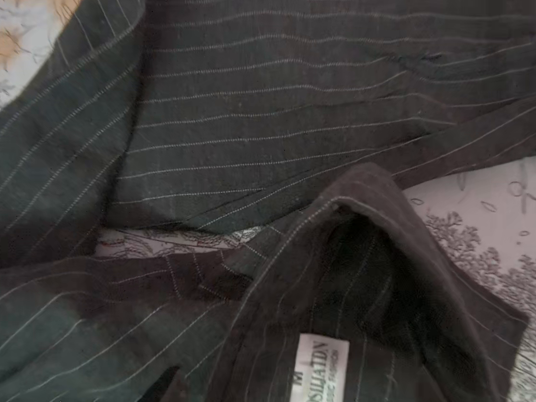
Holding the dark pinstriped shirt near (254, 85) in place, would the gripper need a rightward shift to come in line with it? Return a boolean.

False

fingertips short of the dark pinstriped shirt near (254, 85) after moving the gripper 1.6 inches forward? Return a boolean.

True

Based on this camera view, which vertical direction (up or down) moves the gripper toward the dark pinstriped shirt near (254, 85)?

Up.

